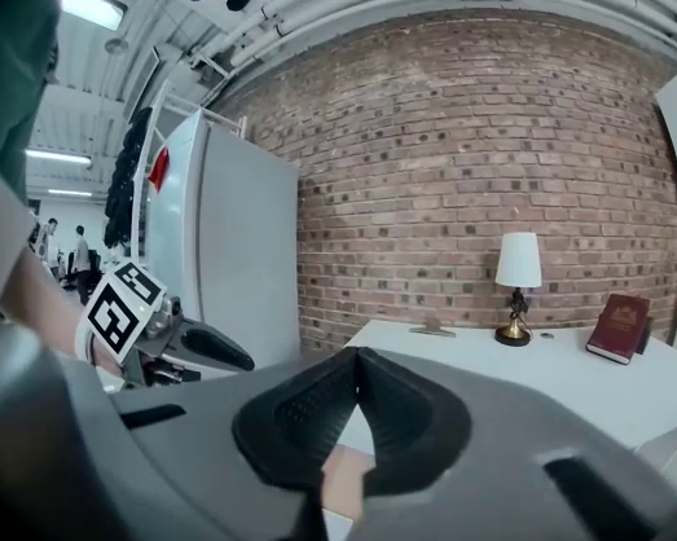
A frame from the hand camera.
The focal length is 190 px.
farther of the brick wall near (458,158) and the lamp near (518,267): brick wall
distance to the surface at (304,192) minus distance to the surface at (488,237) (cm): 37.7
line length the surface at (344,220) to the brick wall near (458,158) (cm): 58.0
